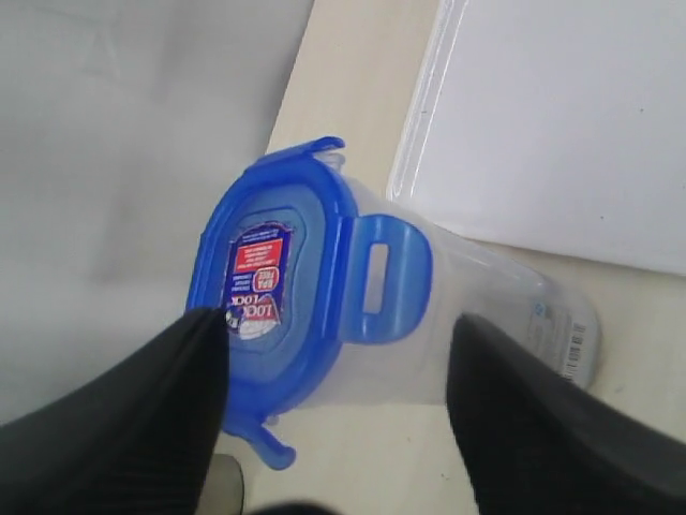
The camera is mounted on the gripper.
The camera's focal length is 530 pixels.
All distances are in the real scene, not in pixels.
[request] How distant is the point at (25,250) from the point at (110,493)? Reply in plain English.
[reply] About 45.2 cm apart.
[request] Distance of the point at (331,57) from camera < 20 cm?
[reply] no
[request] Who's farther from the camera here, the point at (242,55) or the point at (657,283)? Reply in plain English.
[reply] Farther: the point at (242,55)
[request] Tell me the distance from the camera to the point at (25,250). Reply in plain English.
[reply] I'd estimate 45.3 cm.
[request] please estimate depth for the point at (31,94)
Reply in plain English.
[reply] Maybe 43.7 cm.
